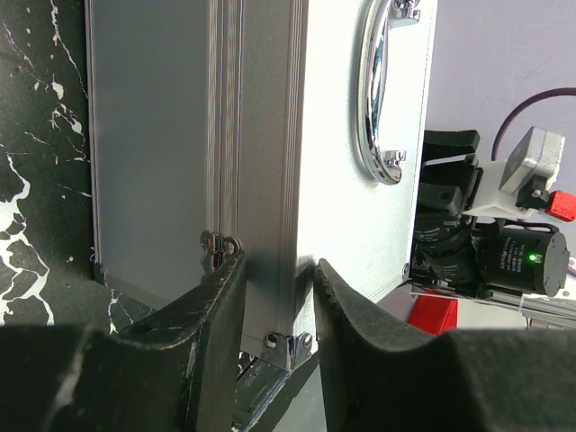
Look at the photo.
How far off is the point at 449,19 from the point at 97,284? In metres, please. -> Looks like 0.742 metres.
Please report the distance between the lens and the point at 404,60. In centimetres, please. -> Roughly 20.0 centimetres.
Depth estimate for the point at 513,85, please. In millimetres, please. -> I'd estimate 649 millimetres.
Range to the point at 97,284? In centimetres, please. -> Depth: 23.6 centimetres.
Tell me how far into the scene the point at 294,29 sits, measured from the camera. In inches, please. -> That's 4.8 inches.
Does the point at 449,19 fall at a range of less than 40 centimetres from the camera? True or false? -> False
